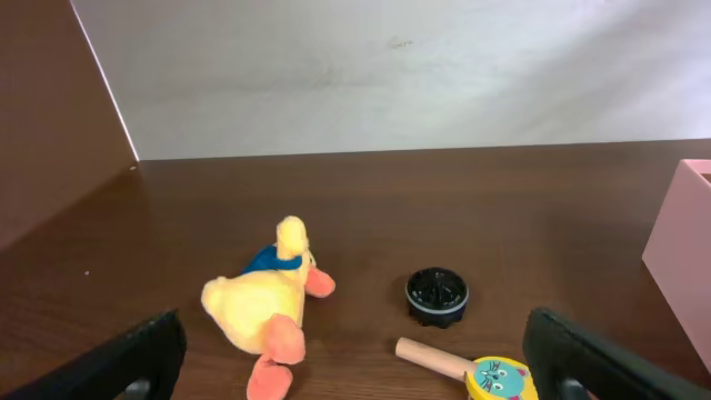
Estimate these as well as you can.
Query: Which sits closer to the frame's right border: the yellow plush duck or the wooden handle?
Result: the wooden handle
Query: If the gripper drifted off the wooden handle and ended up over the yellow plush duck, which way did it drift, right or left?
Result: left
